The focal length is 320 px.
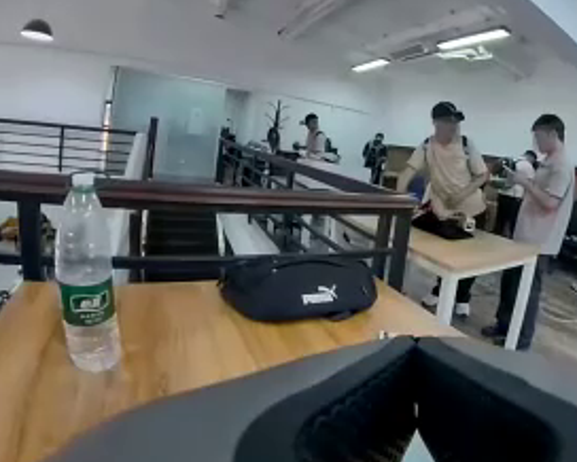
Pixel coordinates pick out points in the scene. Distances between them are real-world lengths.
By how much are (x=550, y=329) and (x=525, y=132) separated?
3.206 meters

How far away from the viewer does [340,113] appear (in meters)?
5.711

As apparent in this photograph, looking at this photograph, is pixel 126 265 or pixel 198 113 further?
pixel 198 113

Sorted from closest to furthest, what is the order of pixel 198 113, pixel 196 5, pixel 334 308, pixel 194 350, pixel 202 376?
pixel 202 376, pixel 194 350, pixel 334 308, pixel 196 5, pixel 198 113

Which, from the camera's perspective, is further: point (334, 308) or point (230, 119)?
point (230, 119)

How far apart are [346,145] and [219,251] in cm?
288.8

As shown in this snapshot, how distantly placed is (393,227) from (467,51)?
145.66 inches

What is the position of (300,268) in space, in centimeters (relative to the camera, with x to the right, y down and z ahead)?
(2.7, 9.2, 81.5)

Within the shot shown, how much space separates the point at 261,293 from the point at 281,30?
19.457ft

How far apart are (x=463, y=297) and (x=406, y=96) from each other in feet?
15.181

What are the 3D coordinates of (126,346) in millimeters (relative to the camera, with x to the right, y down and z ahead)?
(-320, 222, 635)

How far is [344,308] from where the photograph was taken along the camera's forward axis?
2.530ft

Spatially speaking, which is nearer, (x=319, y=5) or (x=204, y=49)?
(x=319, y=5)

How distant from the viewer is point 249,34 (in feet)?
17.329

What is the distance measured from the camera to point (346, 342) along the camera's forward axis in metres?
0.688

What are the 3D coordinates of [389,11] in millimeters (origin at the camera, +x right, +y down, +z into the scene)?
(1310, -3321, 3998)

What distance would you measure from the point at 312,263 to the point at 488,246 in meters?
1.217

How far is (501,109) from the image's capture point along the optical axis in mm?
3984

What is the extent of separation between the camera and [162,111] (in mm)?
5697

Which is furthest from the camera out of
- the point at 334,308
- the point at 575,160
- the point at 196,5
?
the point at 196,5

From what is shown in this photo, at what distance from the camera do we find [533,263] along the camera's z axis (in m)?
1.478

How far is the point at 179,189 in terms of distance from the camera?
95.9 centimetres

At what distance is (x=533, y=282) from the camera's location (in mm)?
1598
